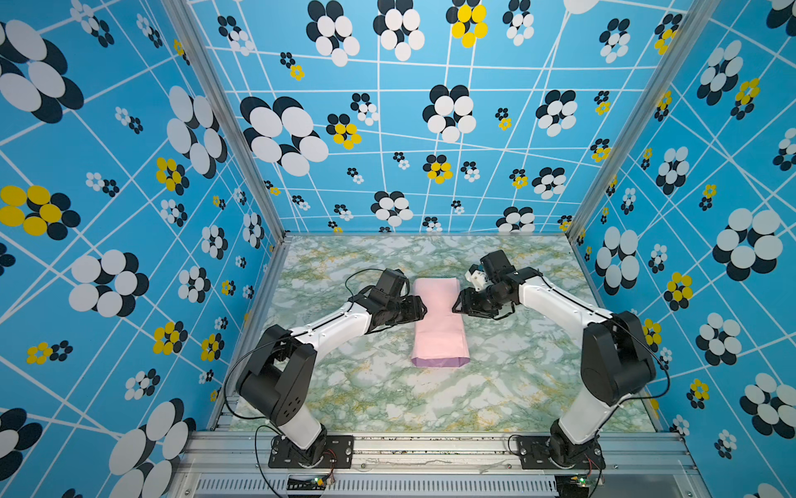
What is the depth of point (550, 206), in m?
1.172
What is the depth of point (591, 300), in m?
1.043
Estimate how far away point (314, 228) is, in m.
1.255
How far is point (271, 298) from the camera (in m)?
1.054
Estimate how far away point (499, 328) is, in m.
0.968
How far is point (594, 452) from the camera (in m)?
0.746
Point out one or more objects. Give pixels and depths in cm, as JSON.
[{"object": "aluminium front rail frame", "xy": [387, 465], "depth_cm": 74.0}]
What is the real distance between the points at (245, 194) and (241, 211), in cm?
6.3
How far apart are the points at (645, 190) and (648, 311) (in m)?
0.353
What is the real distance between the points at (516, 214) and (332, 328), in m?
0.917
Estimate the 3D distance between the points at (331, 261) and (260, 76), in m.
0.606
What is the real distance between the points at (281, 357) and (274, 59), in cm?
76.0
